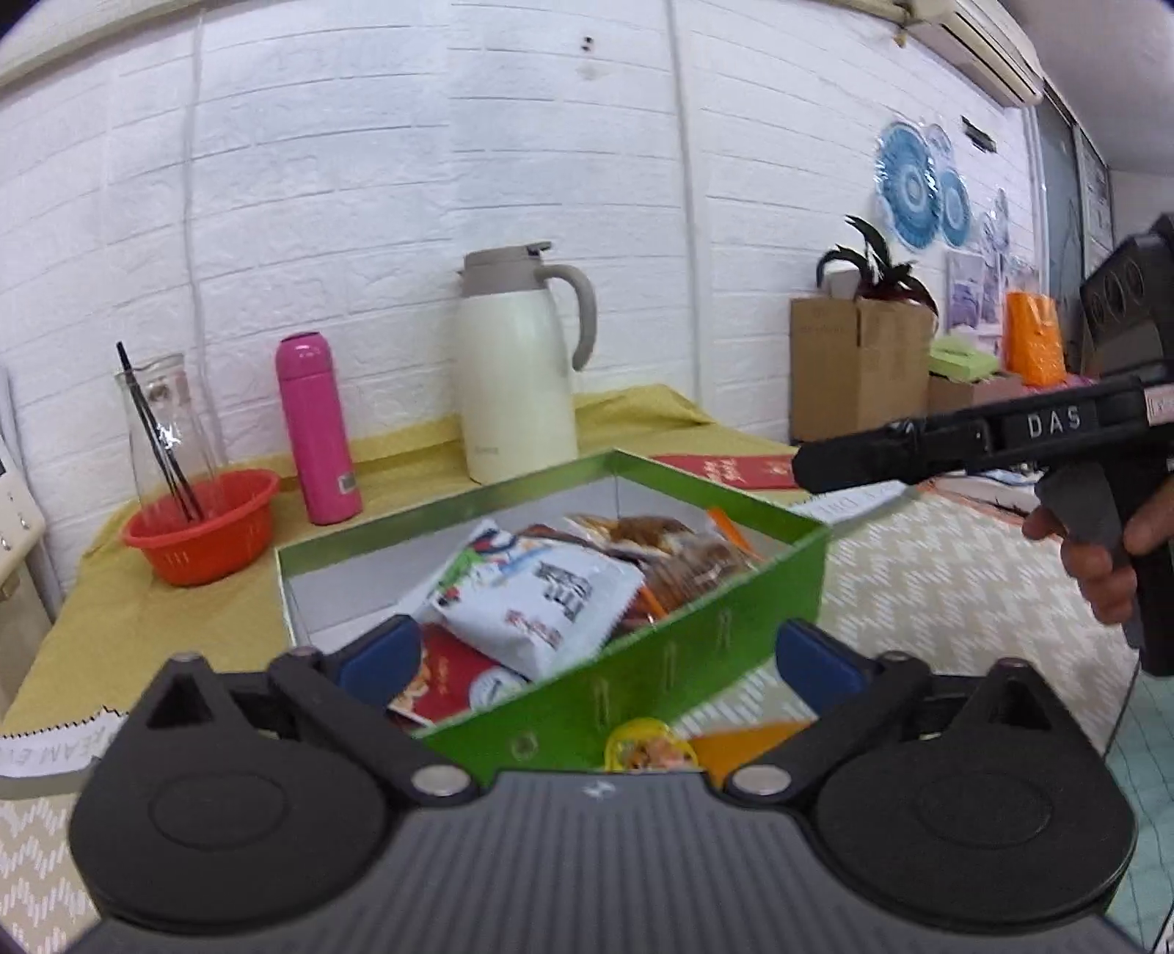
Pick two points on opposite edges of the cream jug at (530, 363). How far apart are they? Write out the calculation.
Real span ≈ 14.9 cm
Edge pixels: (453, 363), (588, 363)
Span in the image = 588 − 453 = 135 px
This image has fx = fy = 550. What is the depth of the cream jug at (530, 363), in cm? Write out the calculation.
Distance = focal length × real span ÷ span in the image = 550 × 14.9 ÷ 135 = 60.7 cm
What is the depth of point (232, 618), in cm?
35.1
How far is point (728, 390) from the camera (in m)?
0.863
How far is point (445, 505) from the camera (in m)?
0.375
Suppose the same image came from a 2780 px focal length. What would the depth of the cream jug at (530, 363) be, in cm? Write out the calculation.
Distance = focal length × real span ÷ span in the image = 2780 × 14.9 ÷ 135 = 306.8 cm
